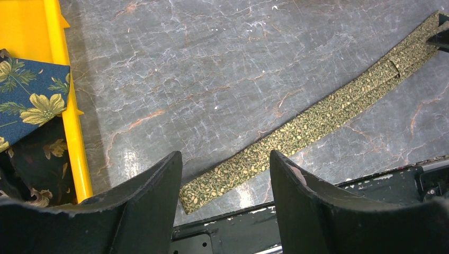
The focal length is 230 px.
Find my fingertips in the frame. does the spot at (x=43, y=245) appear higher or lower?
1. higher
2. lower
2.
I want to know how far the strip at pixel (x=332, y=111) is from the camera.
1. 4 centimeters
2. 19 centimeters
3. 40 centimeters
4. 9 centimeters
3.
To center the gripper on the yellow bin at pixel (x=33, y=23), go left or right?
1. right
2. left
2.
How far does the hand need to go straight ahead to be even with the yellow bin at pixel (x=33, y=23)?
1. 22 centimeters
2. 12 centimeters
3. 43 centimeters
1.
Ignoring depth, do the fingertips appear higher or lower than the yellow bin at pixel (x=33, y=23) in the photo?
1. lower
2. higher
1.
